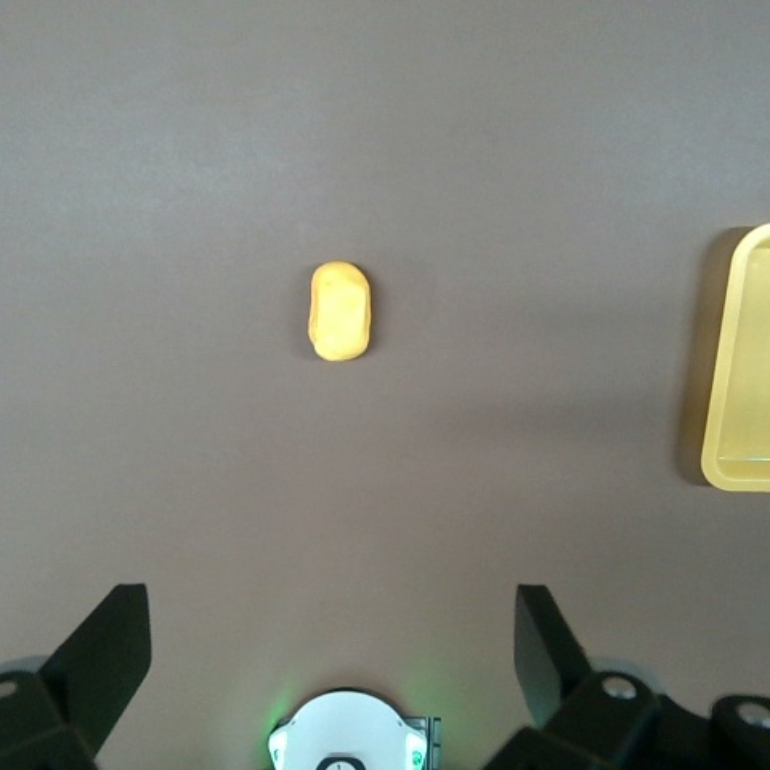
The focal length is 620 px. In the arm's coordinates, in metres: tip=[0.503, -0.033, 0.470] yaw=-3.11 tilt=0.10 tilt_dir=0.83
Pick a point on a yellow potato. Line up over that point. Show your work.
Yellow potato: pixel (340, 292)
Spot straight below the gripper: (394, 380)
Offset right in the image ≈ -0.044 m
Offset up in the image ≈ 0.086 m
Image right, in the arm's axes = (cos(yaw), sin(yaw)) = (cos(-3.11), sin(-3.11)) = (-1.000, -0.032)
Image up, in the arm's axes = (-sin(yaw), cos(yaw)) = (0.032, -1.000)
Move = offset right × image right + offset up × image up = -0.044 × (-1.000, -0.032) + 0.086 × (0.032, -1.000) = (0.047, -0.085) m
Goal = tip + move = (0.503, -0.033) + (0.047, -0.085) = (0.550, -0.118) m
Distance to move = √(0.047² + (-0.085)²) = 0.097 m
Lined up before moving (within 0.02 m)? 0.097 ≥ 0.02, so no
